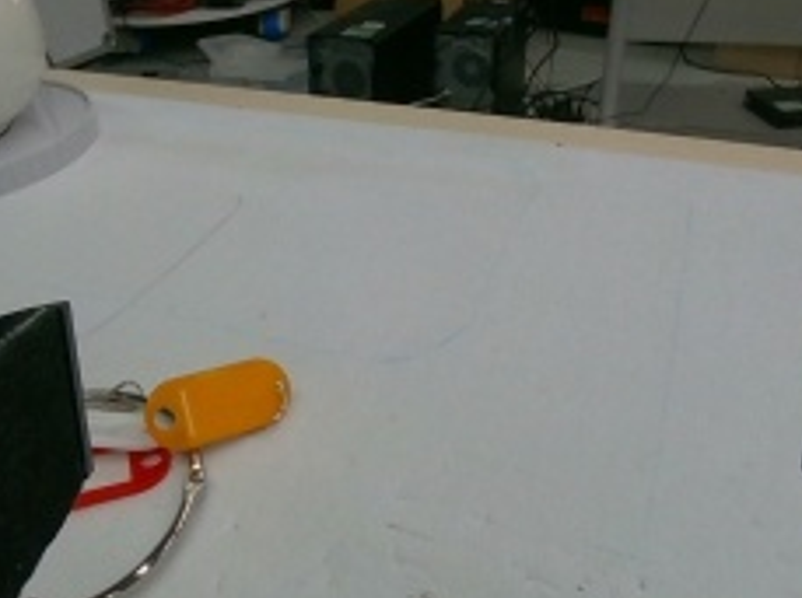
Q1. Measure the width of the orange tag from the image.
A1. Looks like 0.8in.

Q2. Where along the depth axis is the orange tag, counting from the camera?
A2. 9.1in or so.

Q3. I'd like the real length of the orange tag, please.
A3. 1.7in.

